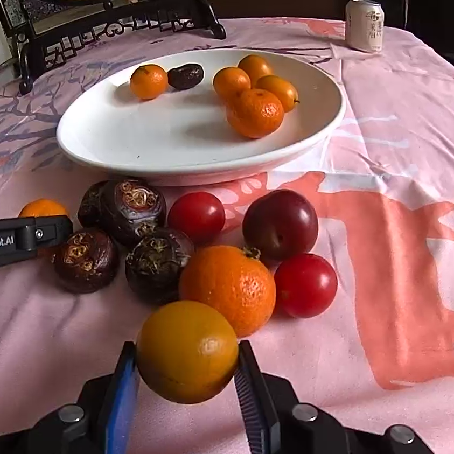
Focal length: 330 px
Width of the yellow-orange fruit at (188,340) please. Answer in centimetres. 3.4 centimetres.
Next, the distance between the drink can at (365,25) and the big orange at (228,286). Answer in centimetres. 51.1 centimetres.
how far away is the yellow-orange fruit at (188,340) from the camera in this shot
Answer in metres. 0.104 metres.
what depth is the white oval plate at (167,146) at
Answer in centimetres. 25.8 centimetres.
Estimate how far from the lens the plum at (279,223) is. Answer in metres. 0.158 metres.
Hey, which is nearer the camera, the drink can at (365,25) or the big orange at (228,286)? The big orange.
